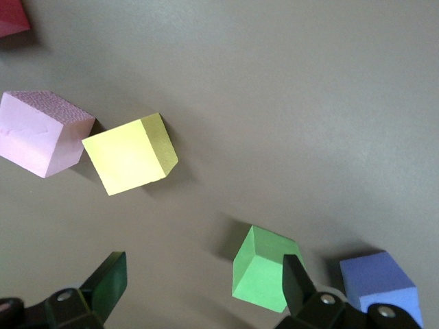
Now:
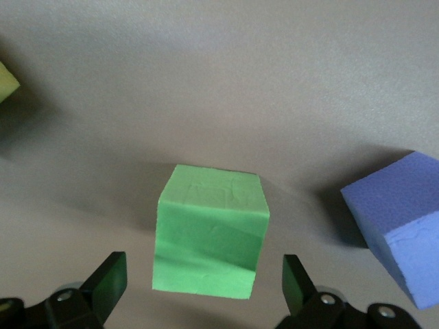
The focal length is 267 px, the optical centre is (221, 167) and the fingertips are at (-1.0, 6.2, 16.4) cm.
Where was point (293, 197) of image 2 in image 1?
[313, 259]
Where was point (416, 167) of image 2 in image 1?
[384, 261]
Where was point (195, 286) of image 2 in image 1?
[255, 300]
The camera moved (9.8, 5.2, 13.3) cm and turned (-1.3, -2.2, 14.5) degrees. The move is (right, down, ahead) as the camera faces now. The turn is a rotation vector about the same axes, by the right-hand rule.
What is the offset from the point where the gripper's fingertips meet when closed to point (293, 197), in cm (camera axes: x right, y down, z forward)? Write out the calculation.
Match in image 1: (313, 259)
Lens distortion: small
Without the rotation = (313, 259) rotated by (1.3, 2.2, -14.5) degrees = (344, 226)
Shift in x = 344 − 293 = 51 px
Pixels from centre = 344 − 221 = 123 px
Depth = (focal length × move right − pixels from centre × move ahead) / shift = (267 × 9.8 − 123 × 13.3) / 51 = (2616.6 − 1635.9) / 51 = 980.7 / 51 = 19.2 cm
Right of the camera = (x − centre x) × depth / focal length = (293 − 221) × 19.2 / 267 = 5.2 cm
Down from the camera = (y − centre y) × depth / focal length = (197 − 167) × 19.2 / 267 = 2.2 cm
Offset = (right, down, depth) − fingertips = (5.2, 2.2, 19.2) − (-1.0, 6.2, 16.4) = (6.2, -4.0, 2.8) cm
Between the fingers? no
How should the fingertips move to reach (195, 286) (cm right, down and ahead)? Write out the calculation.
Match in image 1: (255, 300)
Lens distortion: small
Without the rotation = (255, 300) rotated by (1.3, 2.2, -14.5) degrees = (296, 280)
Shift in x = 296 − 195 = 101 px
Pixels from centre = 296 − 221 = 75 px
Depth = (focal length × move right − pixels from centre × move ahead) / shift = (267 × 9.8 − 75 × 13.3) / 101 = (2616.6 − 997.5) / 101 = 1619.1 / 101 = 16.0 cm
Right of the camera = (x − centre x) × depth / focal length = (195 − 221) × 16.0 / 267 = -1.6 cm
Down from the camera = (y − centre y) × depth / focal length = (286 − 167) × 16.0 / 267 = 7.1 cm
Offset = (right, down, depth) − fingertips = (-1.6, 7.1, 16.0) − (-1.0, 6.2, 16.4) = (-0.6, 0.9, -0.4) cm
Between the fingers? yes
